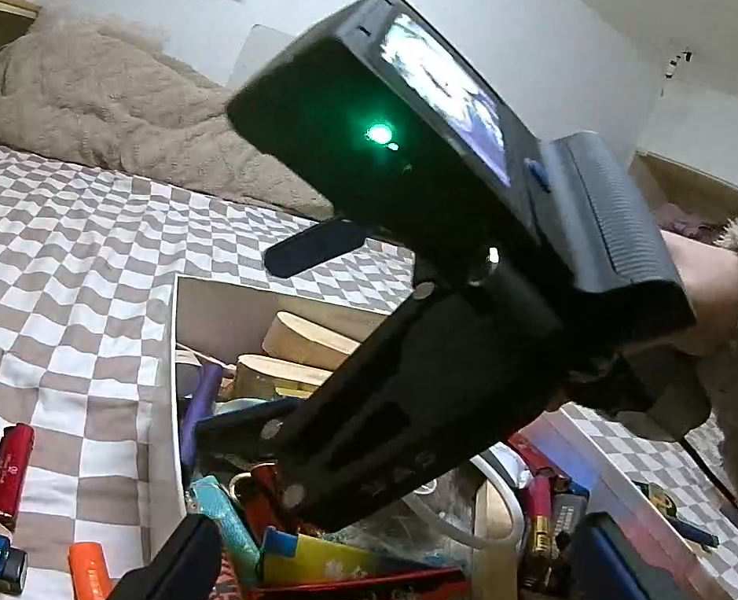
From where this photo was taken, how far away is the beige blanket near x=113, y=107 in centimeters?
82.4 centimetres.

Distance of point x=356, y=134 relative to point x=341, y=447 in centimeters?
8.2 centimetres.

Identify the one closer to the camera: point x=460, y=269 or point x=592, y=204.
Point x=460, y=269.

